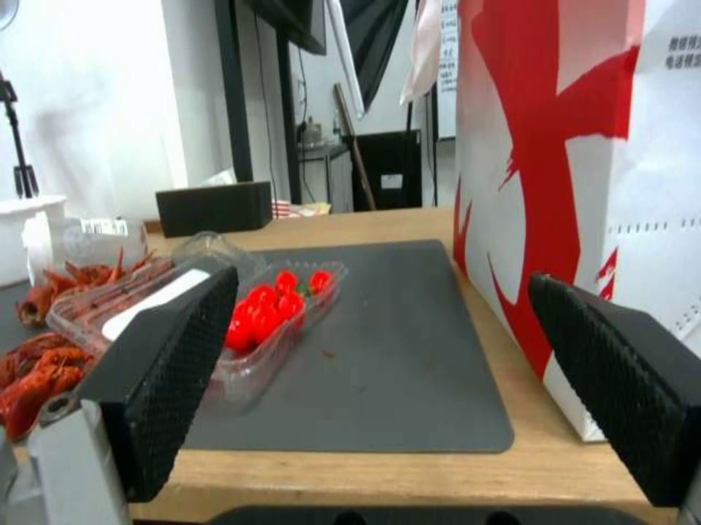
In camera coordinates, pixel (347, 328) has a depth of 14.1 inches.
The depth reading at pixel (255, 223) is 31.3 inches.
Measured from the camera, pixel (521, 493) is 7.6 inches away.
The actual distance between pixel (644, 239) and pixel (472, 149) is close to 7.0 inches.
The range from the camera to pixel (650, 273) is 8.3 inches.
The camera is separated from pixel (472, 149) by 14.2 inches.
